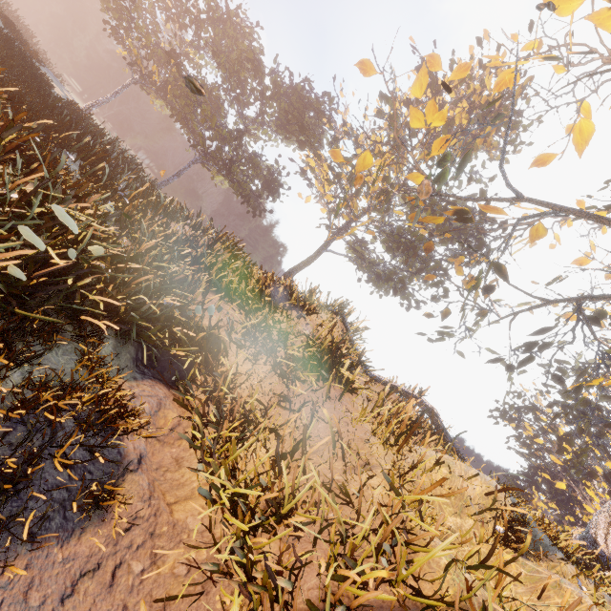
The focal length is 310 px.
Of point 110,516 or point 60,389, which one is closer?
point 110,516

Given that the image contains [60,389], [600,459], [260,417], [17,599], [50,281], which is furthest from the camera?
[600,459]

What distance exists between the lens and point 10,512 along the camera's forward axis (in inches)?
126

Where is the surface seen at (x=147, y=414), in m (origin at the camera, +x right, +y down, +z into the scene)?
(-3.05, 2.11, 5.91)

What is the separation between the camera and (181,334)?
25.5ft

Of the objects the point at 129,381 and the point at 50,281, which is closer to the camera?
the point at 50,281

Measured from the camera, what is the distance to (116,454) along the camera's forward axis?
4.58m

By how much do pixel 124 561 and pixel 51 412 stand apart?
2157 mm

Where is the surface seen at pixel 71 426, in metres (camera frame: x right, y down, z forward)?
(-3.22, 1.66, 4.19)

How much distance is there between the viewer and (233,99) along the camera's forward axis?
27828 millimetres

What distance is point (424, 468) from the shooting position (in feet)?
24.0

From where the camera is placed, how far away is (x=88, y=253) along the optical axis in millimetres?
5922

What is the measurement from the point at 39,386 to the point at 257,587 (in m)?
3.84

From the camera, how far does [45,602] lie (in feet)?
10.4

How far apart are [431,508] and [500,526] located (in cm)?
176

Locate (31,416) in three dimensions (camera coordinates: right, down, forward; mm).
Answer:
(-3436, 1392, 3824)

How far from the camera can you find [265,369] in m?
8.92

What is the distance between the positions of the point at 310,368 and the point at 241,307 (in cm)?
312

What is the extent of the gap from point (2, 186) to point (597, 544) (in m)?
19.3

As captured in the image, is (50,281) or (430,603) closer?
(430,603)

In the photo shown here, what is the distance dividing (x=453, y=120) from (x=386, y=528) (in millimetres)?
31986

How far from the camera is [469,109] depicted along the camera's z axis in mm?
28844

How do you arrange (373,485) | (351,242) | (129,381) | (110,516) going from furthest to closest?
(351,242) → (129,381) → (373,485) → (110,516)
